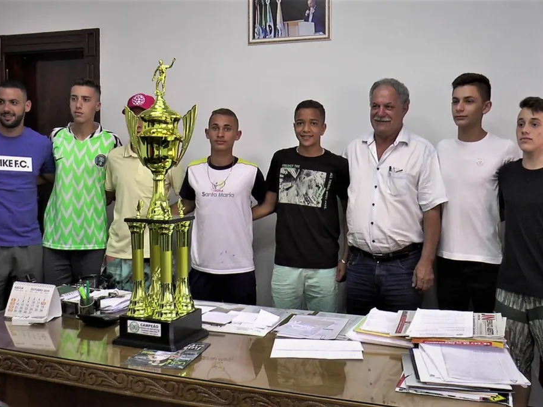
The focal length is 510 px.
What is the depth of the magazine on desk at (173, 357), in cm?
149.3
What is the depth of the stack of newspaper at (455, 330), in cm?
164.9
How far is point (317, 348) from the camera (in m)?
1.563
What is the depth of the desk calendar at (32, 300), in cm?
187.1
